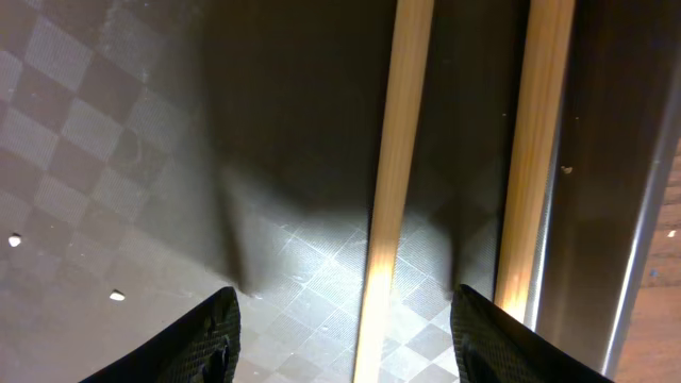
Question: Depth difference? point (x=19, y=293) vs. point (x=503, y=180). Use mm. No need to be exact.
Answer: 23 mm

Question: Which one is more distant from the lens: point (x=316, y=196) or point (x=362, y=366)?
Answer: point (x=362, y=366)

Question: Relative to the camera, is point (x=444, y=333) farther off than point (x=47, y=71)?
Answer: yes

Question: Tell me if point (x=271, y=104) is beyond 40 mm from the camera.
Answer: yes

